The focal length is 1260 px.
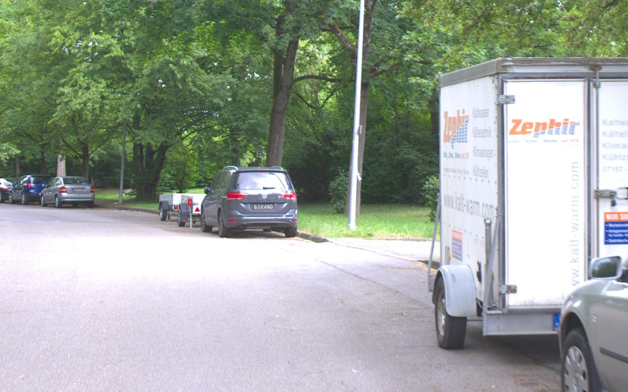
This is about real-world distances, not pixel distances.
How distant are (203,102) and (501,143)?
44.6m

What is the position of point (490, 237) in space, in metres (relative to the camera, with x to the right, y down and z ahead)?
(1.44, 0.34, 10.24)

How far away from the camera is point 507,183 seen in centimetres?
960

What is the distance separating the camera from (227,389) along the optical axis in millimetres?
8669

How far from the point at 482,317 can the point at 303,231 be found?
1845 centimetres

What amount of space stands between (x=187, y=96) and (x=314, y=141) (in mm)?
9650

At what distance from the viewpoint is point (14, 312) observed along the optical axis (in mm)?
13061

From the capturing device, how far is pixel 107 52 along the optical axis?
179ft

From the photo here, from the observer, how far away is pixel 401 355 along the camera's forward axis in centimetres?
1030

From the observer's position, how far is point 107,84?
52.0 meters

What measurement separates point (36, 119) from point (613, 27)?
49.0 metres

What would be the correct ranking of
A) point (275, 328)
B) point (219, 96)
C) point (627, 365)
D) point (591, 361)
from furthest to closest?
point (219, 96) > point (275, 328) > point (591, 361) > point (627, 365)

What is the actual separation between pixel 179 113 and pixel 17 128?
2089 cm

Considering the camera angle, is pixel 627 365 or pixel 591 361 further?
pixel 591 361

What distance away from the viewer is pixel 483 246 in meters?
10.5

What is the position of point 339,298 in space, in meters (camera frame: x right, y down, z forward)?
(0.29, 1.17, 14.55)

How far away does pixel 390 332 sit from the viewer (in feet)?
38.6

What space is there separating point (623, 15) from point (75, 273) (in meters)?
8.65

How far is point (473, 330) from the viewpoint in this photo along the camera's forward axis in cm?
1019

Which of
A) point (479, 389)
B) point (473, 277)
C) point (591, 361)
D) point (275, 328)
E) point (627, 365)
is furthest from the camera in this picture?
point (275, 328)

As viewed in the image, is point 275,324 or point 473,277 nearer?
point 473,277

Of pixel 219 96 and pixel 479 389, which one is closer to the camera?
pixel 479 389

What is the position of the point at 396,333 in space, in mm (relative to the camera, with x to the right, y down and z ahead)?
(765, 1265, 11652)
